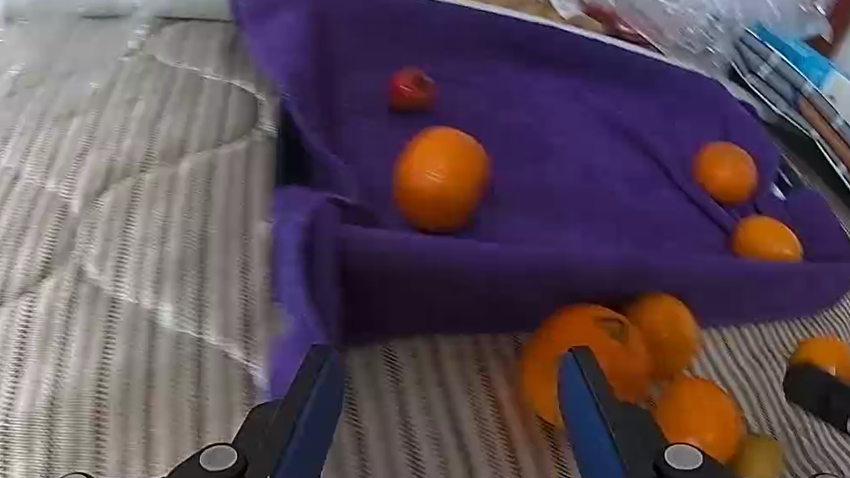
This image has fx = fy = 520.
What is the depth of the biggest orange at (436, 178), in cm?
18.7
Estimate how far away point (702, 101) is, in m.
0.363
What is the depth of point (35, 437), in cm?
10.4
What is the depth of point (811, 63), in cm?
44.1
